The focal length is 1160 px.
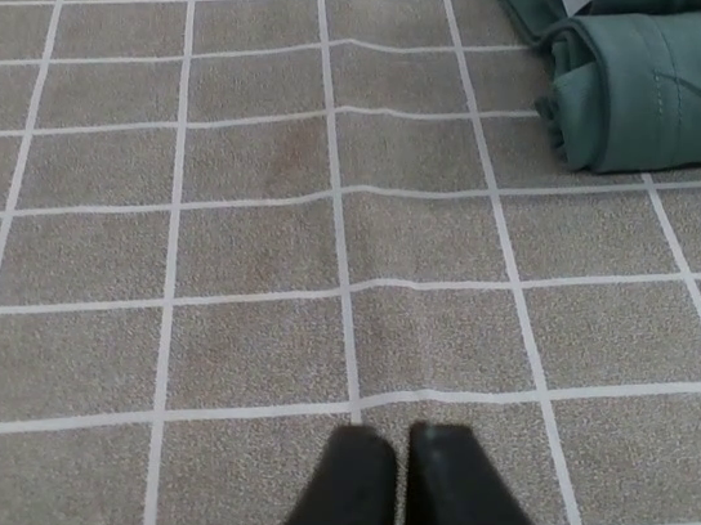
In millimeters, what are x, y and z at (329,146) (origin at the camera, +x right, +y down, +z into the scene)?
(-7, -36, 362)

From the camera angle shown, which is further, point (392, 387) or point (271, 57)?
point (271, 57)

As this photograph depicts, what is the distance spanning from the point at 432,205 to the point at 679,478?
110 millimetres

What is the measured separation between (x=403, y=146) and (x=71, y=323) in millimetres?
117

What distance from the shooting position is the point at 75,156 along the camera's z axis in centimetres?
35.9

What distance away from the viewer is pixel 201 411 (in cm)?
28.7

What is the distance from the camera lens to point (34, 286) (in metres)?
0.32

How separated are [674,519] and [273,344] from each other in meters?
0.11

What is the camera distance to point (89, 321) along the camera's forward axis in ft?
1.01

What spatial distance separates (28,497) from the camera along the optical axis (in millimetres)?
269

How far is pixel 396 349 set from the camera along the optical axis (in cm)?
29.9

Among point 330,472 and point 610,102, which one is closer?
point 330,472

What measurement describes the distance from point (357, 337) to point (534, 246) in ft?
0.20

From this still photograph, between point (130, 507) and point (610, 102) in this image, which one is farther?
point (610, 102)

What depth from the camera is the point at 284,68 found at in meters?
0.39

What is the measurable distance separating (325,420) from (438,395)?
2.9cm

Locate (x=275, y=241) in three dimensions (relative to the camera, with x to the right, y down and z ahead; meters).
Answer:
(-0.021, -0.006, 0.330)

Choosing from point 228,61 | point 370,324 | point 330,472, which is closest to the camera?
point 330,472

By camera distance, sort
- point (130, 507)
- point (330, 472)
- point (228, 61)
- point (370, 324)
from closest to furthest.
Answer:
point (330, 472)
point (130, 507)
point (370, 324)
point (228, 61)

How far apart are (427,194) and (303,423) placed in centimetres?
9.1

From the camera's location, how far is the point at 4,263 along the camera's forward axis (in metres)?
0.33

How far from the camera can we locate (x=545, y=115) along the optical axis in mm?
347

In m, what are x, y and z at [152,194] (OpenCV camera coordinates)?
(-0.059, -0.020, 0.346)
